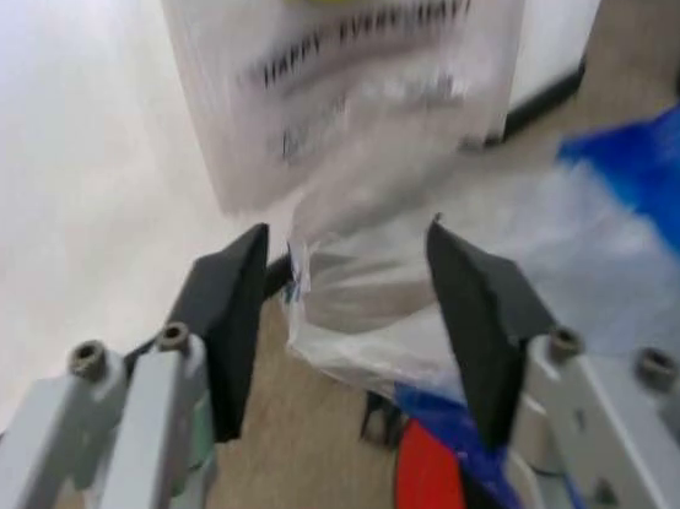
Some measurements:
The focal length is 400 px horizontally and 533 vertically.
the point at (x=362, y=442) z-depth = 42.2 centimeters
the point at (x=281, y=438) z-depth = 43.2 centimeters
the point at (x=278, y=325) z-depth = 49.1 centimeters
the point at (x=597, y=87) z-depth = 53.6 centimeters
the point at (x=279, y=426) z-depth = 43.7 centimeters
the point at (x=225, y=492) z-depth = 42.3 centimeters
